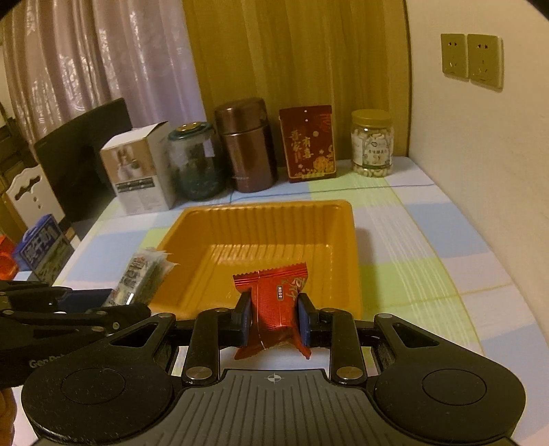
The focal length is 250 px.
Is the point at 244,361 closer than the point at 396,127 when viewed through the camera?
Yes

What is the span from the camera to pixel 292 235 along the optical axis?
0.40 m

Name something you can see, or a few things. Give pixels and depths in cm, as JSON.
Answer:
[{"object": "wall", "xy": [480, 154], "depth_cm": 32.0}, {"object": "grey sesame snack packet", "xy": [142, 276], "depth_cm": 17.5}, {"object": "red candy wrapper", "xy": [274, 302], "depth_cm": 12.7}, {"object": "white box", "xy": [137, 168], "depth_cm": 48.5}, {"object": "orange tray", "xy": [353, 253], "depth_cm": 28.0}]

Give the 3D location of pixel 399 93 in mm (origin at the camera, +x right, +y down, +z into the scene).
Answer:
(306, -353, 507)

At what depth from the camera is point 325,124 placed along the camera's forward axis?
1.573 ft

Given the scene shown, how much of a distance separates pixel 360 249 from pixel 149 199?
0.46 metres

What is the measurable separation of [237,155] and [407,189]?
0.37 m

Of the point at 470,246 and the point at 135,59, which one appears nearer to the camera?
the point at 470,246

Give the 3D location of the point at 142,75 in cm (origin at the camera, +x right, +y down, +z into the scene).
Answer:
(-77.0, -93.5, 112.6)

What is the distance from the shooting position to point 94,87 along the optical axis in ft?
3.48

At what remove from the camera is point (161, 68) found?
1.12 meters

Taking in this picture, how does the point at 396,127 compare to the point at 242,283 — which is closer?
the point at 242,283

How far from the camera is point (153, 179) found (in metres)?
0.51

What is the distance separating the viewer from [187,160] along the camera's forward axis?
0.50m

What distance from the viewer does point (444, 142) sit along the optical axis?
428mm

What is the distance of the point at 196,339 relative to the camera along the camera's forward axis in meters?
0.07

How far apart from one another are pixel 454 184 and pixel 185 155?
1.844 ft

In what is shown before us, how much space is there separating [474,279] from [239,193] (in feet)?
1.61
